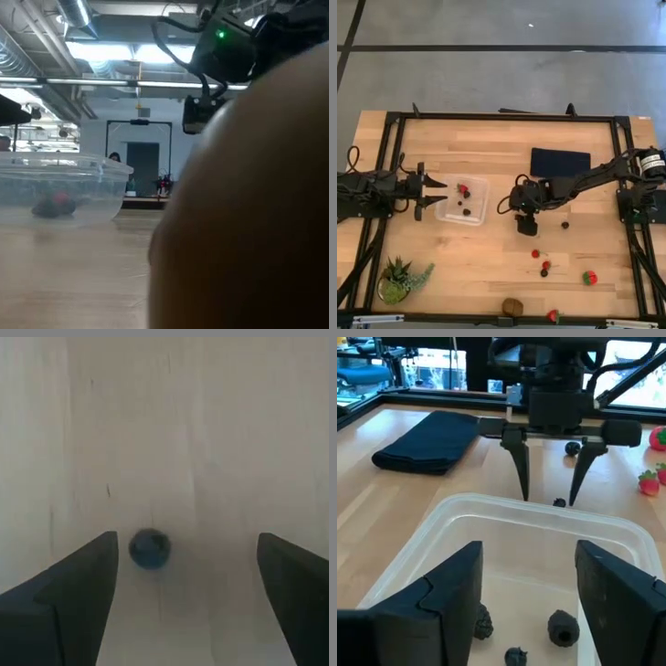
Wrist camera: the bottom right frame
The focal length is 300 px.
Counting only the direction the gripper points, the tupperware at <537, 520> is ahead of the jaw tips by 12.7 centimeters.
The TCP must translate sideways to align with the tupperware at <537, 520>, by 1.7 centimeters right.
